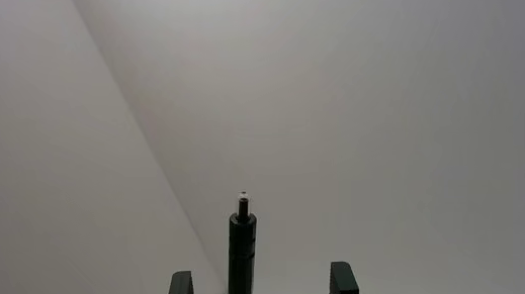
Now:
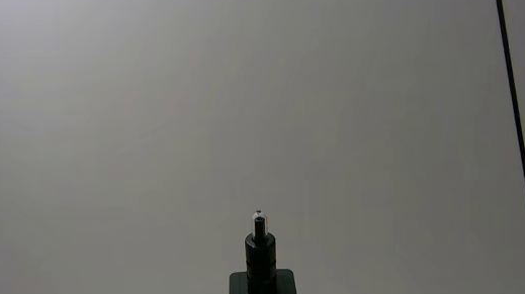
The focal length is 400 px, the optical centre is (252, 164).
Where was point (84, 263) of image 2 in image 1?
[261, 212]
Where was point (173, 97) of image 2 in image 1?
[340, 50]
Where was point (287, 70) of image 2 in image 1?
[474, 4]
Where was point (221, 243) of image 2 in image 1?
[395, 195]
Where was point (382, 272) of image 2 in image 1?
out of view
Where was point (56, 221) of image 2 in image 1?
[234, 176]
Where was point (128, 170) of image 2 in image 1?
[298, 126]
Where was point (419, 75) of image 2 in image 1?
out of view
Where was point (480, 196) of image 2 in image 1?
out of view
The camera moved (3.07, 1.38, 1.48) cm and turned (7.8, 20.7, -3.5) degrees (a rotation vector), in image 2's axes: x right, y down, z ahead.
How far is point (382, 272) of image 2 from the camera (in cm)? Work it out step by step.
Match in image 1: out of view, so can't triangulate
Estimated depth: about 48.4 cm
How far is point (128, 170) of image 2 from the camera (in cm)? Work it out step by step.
Match in image 1: (298, 126)
Lens distortion: small
Without the rotation = (298, 126) rotated by (-7.8, -20.7, 3.5) degrees = (152, 179)
Disparity in x = 152 - 128 = 24 px
Pixels from centre = 152 - 252 = -100 px
Depth = (focal length * move right - pixels from centre * move ahead) / disparity = (400 * 3.07 - (-100) * 1.48) / 24 = (1228 - (-148)) / 24 = 1376 / 24 = 57.3 cm
